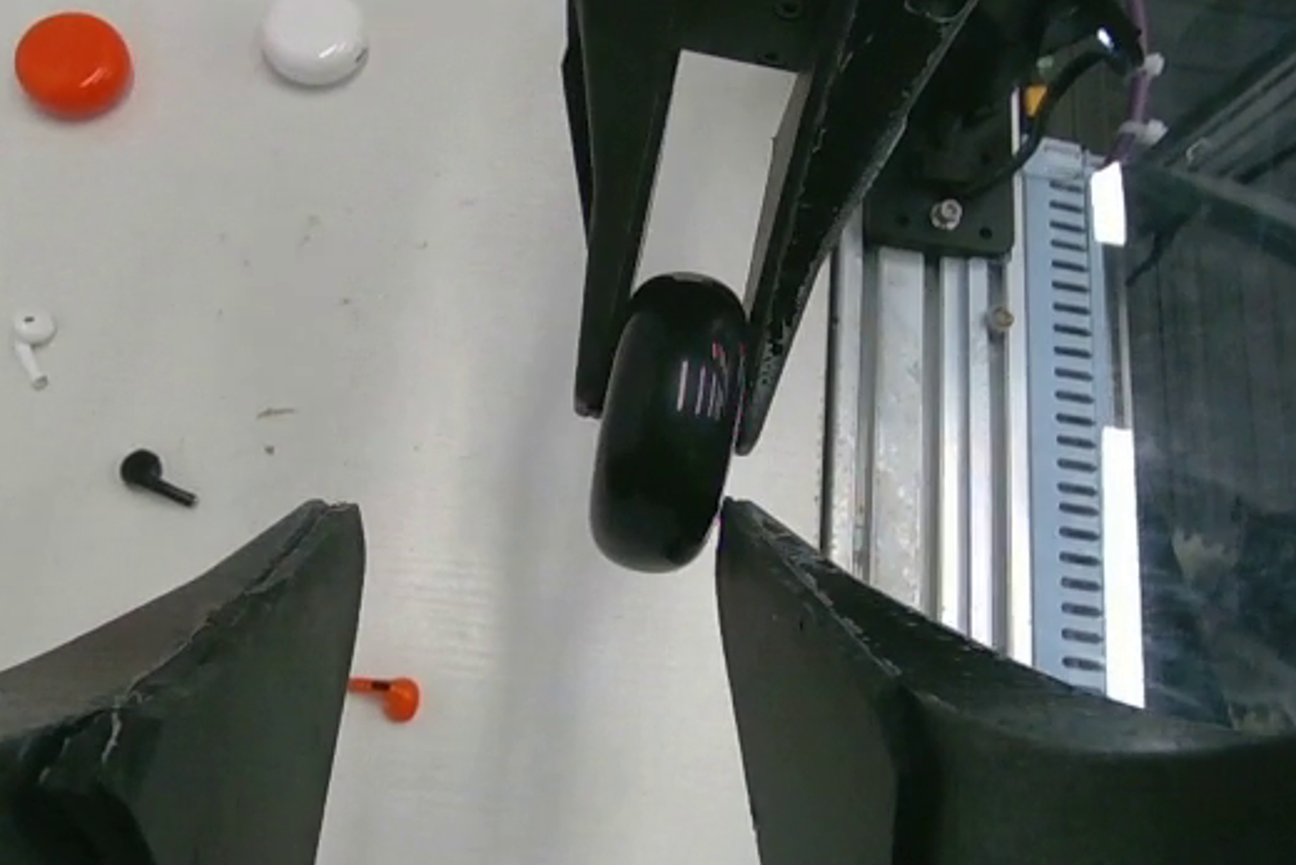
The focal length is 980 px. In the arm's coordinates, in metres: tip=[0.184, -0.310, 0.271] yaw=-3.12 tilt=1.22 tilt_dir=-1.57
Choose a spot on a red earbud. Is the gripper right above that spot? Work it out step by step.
Red earbud: pixel (402, 696)
Where the gripper would land: (503, 662)
Gap right in the image ≈ -0.038 m
Gap up in the image ≈ -0.013 m
Image right, in the arm's axes = (cos(yaw), sin(yaw)) = (cos(-3.12), sin(-3.12)) = (-1.000, -0.022)
Image up, in the arm's axes = (-sin(yaw), cos(yaw)) = (0.022, -1.000)
Move = gap right * image right + gap up * image up = -0.038 * (-1.000, -0.022) + (-0.013) * (0.022, -1.000) = (0.038, 0.014) m
New position = tip + move = (0.184, -0.310) + (0.038, 0.014) = (0.222, -0.296) m
Length of the move = sqrt(0.038^2 + 0.014^2) = 0.040 m
Lined up (within 0.02 m)? 0.040 >= 0.02, so no
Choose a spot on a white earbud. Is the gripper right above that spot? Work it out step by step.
White earbud: pixel (31, 327)
Where the gripper would land: (503, 662)
Gap right in the image ≈ -0.200 m
Gap up in the image ≈ 0.131 m
Image right, in the arm's axes = (cos(yaw), sin(yaw)) = (cos(-3.12), sin(-3.12)) = (-1.000, -0.022)
Image up, in the arm's axes = (-sin(yaw), cos(yaw)) = (0.022, -1.000)
Move = gap right * image right + gap up * image up = -0.200 * (-1.000, -0.022) + 0.131 * (0.022, -1.000) = (0.203, -0.127) m
New position = tip + move = (0.184, -0.310) + (0.203, -0.127) = (0.387, -0.437) m
Length of the move = sqrt(0.203^2 + (-0.127)^2) = 0.239 m
Lined up (within 0.02 m)? 0.239 >= 0.02, so no
